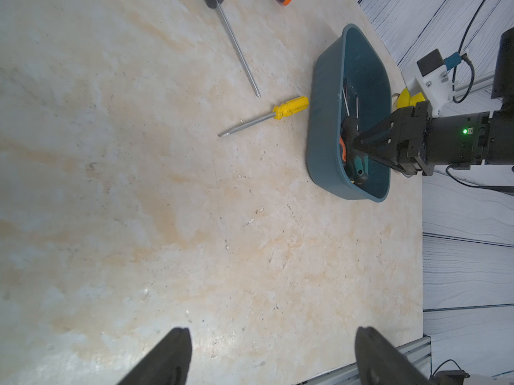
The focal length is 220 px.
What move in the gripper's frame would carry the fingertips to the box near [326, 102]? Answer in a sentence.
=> Go 8.6 cm to the right, 7.2 cm up and 28.0 cm forward.
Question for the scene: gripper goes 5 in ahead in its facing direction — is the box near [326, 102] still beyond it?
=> yep
